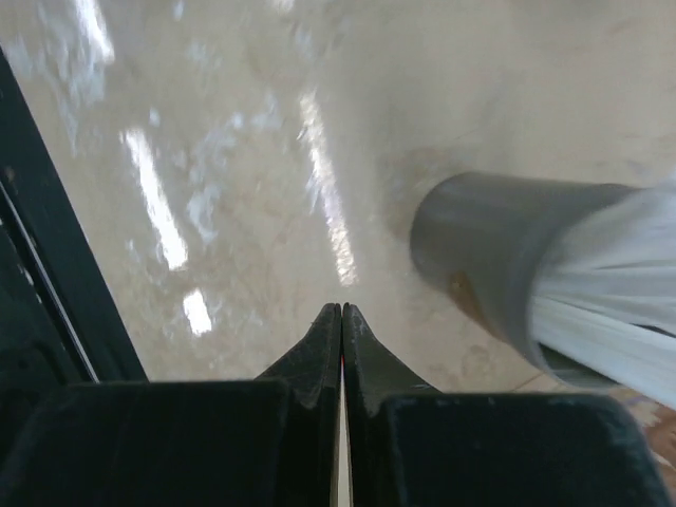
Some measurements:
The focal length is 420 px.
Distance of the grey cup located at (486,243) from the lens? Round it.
0.24 metres
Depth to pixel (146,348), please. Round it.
0.32 metres
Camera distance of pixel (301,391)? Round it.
0.07 metres
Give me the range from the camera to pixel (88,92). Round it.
0.27 metres
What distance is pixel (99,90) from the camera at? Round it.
0.27 metres
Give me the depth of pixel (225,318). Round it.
0.32 metres
